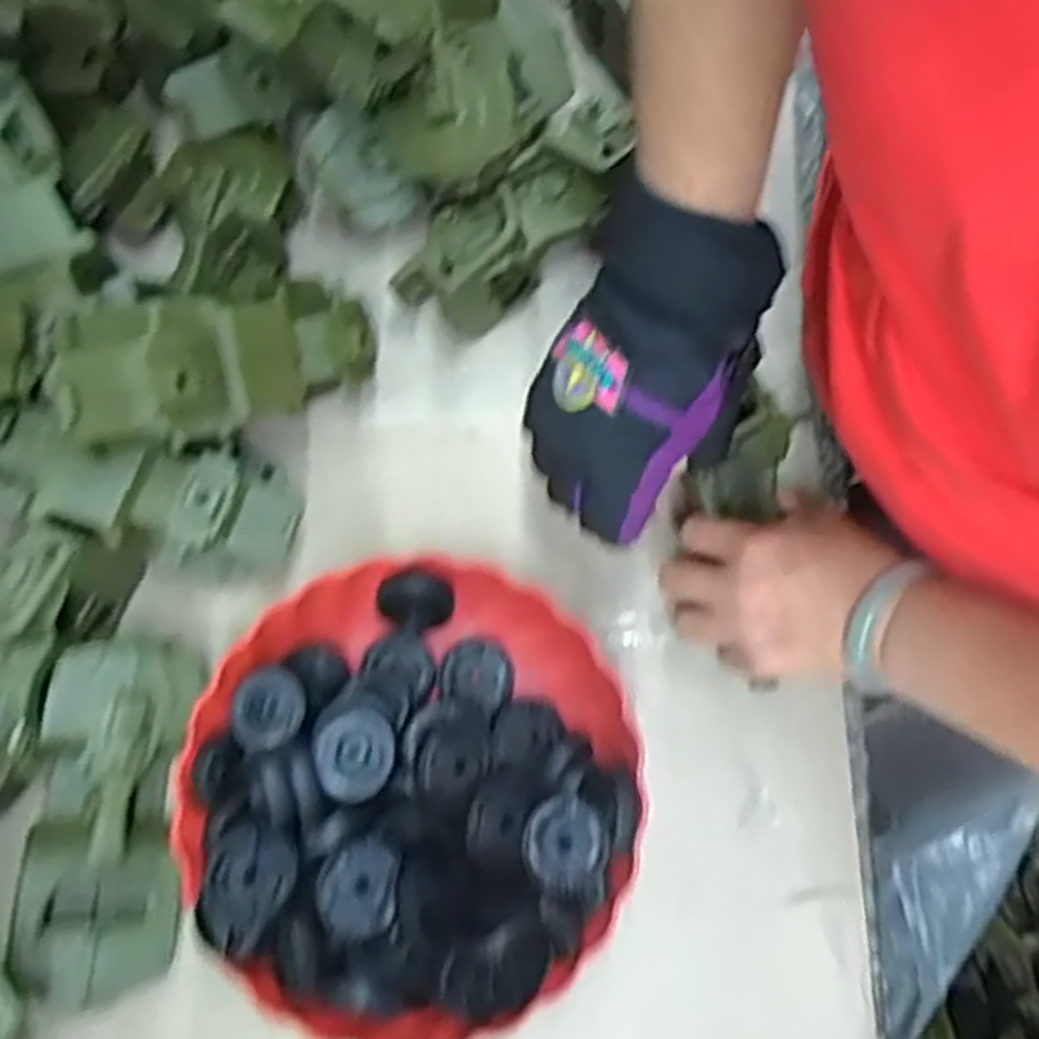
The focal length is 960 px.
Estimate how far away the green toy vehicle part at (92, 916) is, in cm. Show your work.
Opposite edges: (81, 821), (81, 1010)
True size ≈ 9.9 cm
Apparent size = 1010 - 821 = 189 px
Depth = focal length * true size / apparent size = 960 * 9.9 / 189 = 50.3 cm
